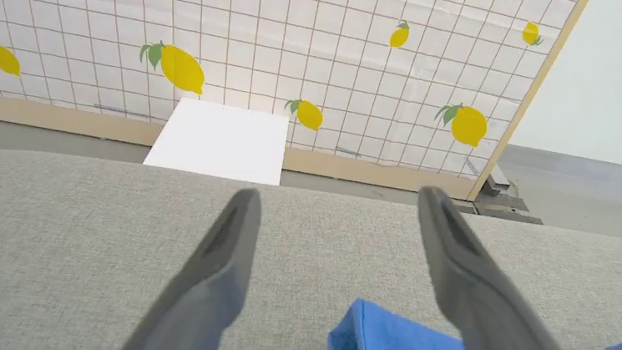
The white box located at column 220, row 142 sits 73.5 cm from the camera.
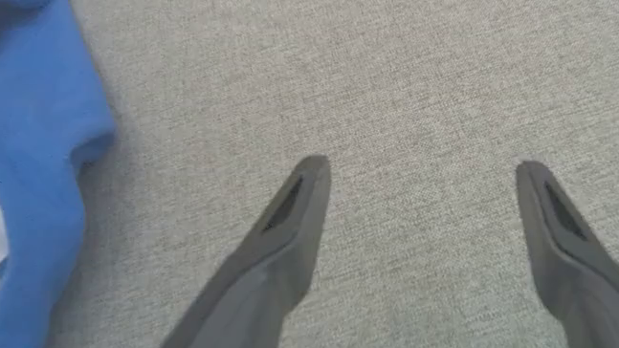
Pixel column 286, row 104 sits 19.6 cm from the camera.
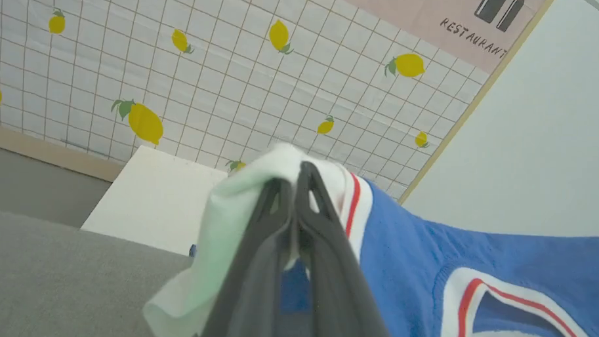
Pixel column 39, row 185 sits 68.4 cm from the camera.
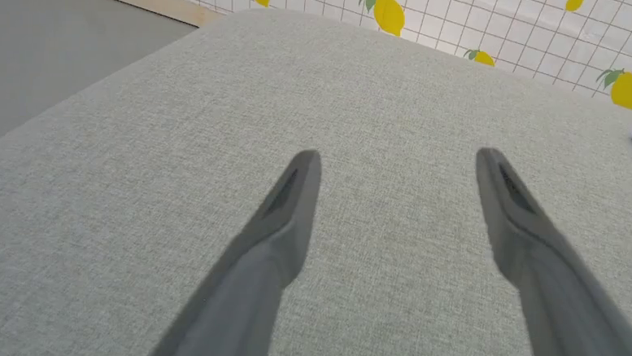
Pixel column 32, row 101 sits 84.9 cm from the camera.
